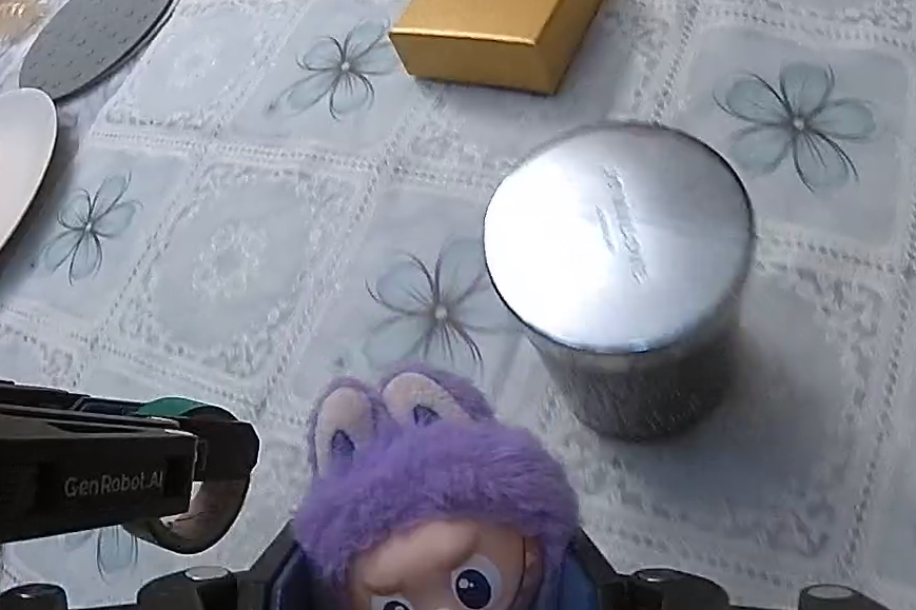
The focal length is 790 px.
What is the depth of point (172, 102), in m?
0.471
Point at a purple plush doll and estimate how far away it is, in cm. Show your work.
Position in the image: (435, 523)
Opposite edges: (315, 569), (564, 556)
Apparent span = √((564 − 315)² + (569 − 556)²) = 249 px
Real span ≈ 3.9 cm
Distance from the camera = focal length × real span / apparent span = 790 × 3.9 / 249 = 12.4 cm
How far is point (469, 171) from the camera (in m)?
0.366
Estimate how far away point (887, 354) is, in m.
0.266
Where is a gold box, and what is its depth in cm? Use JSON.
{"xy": [500, 14], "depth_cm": 35.4}
